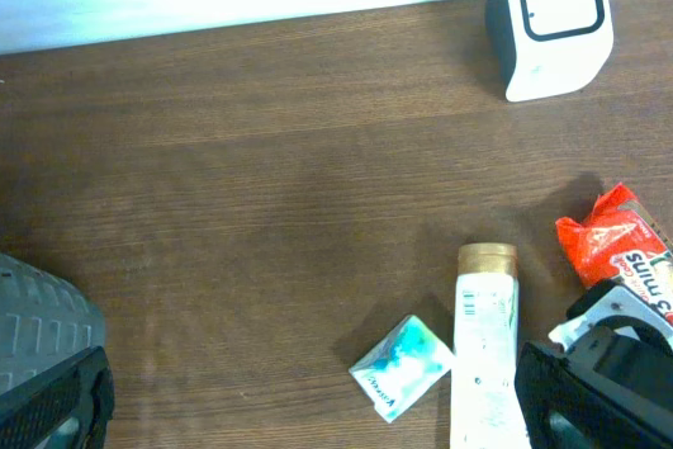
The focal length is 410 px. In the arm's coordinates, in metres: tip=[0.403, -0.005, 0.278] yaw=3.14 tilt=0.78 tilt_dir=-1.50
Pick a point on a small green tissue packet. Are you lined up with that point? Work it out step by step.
Small green tissue packet: pixel (410, 359)
Spot straight below the gripper: (339, 359)
Offset right in the image ~ 0.058 m
Offset up in the image ~ 0.001 m
Image right, in the arm's axes = (cos(yaw), sin(yaw)) = (cos(3.14), sin(3.14)) = (-1.000, 0.002)
Image up, in the arm's axes = (-sin(yaw), cos(yaw)) = (-0.002, -1.000)
Move = offset right * image right + offset up * image up = 0.058 * (-1.000, 0.002) + 0.001 * (-0.002, -1.000) = (-0.058, -0.001) m
Target = tip + move = (0.403, -0.005) + (-0.058, -0.001) = (0.345, -0.006) m
Distance to move = sqrt((-0.058)**2 + (-0.001)**2) = 0.058 m
Lined up (within 0.02 m)? 0.058 >= 0.02, so no
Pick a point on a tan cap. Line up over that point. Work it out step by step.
Tan cap: pixel (486, 258)
Spot straight below the gripper: (339, 359)
Offset right in the image ~ 0.127 m
Offset up in the image ~ 0.083 m
Image right, in the arm's axes = (cos(yaw), sin(yaw)) = (cos(3.14), sin(3.14)) = (-1.000, 0.002)
Image up, in the arm's axes = (-sin(yaw), cos(yaw)) = (-0.002, -1.000)
Move = offset right * image right + offset up * image up = 0.127 * (-1.000, 0.002) + 0.083 * (-0.002, -1.000) = (-0.127, -0.083) m
Target = tip + move = (0.403, -0.005) + (-0.127, -0.083) = (0.276, -0.088) m
Distance to move = sqrt((-0.127)**2 + (-0.083)**2) = 0.152 m
Lined up already (within 0.02 m)? 0.152 >= 0.02, so no
